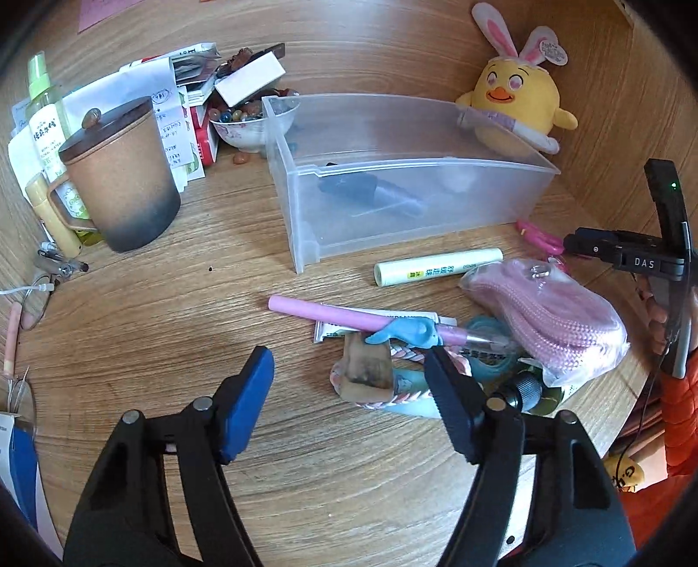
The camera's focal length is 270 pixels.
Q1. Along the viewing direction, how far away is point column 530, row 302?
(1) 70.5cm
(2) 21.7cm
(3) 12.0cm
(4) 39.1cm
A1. 3

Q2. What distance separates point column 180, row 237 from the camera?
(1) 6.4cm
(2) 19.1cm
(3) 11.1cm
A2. 2

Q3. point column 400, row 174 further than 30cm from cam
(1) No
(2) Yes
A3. 1

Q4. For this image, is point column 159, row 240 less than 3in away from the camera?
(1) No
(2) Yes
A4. 1

